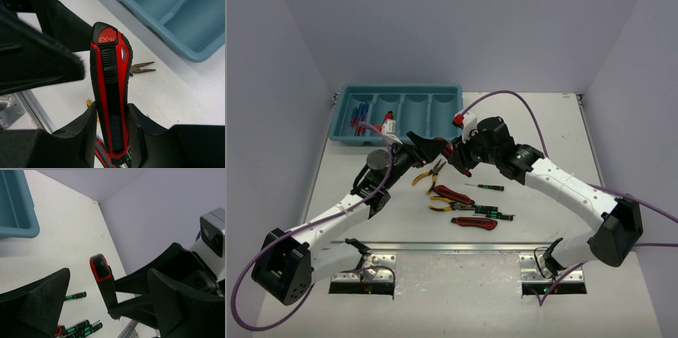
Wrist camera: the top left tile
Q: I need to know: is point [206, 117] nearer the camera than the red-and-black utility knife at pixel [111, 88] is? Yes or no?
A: No
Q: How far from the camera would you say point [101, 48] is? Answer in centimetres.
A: About 11.7 cm from the camera.
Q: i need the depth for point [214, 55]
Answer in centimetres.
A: The depth is 35.5 cm.
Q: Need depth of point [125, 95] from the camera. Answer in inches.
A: 5.2 in from the camera.
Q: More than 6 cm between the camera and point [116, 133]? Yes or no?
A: Yes
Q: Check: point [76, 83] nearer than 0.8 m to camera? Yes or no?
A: Yes
